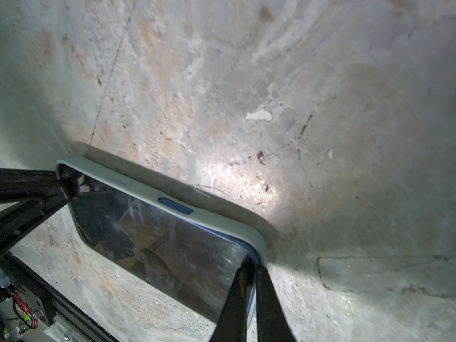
Q: Where's the blue button at pixel x=175, y=206 relative to the claw, left or right?
A: left
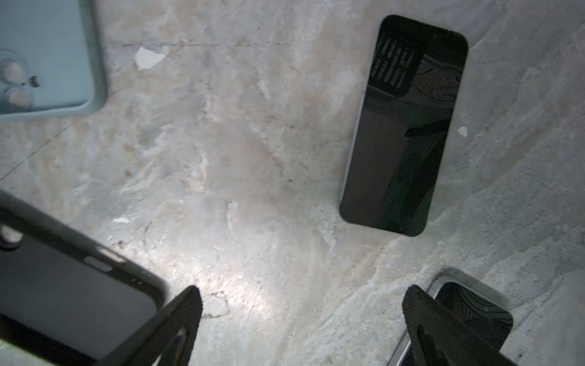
Q: Where's the phone at pixel x=408, y=127 relative to the claw, left or right?
A: right
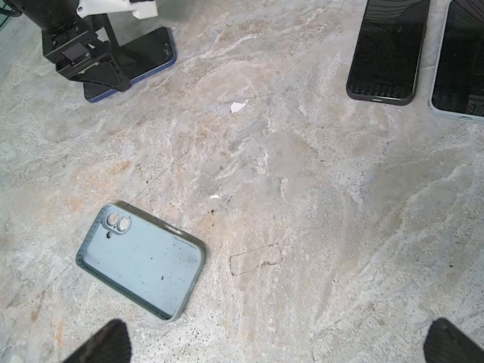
Q: Where's the black-cased phone at pixel x=389, y=47 relative to the claw, left or right?
A: right
